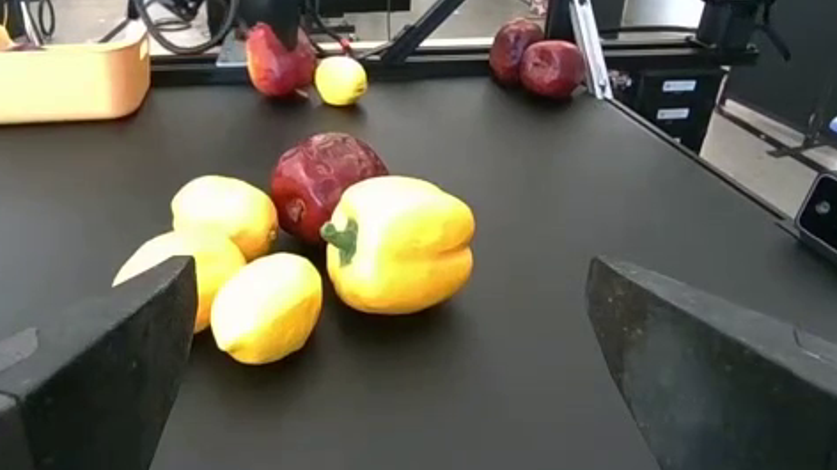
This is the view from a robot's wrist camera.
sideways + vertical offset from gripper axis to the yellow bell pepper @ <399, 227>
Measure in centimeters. Right: 1.9 centimetres; down: 7.2 centimetres.
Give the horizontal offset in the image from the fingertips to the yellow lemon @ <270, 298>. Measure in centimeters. Left: 4.8 centimetres.
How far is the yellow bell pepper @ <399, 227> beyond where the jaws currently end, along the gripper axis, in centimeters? Roughly 17.9 centimetres.
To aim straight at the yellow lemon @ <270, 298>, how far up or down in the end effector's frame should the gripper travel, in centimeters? Down: 9.9 centimetres.
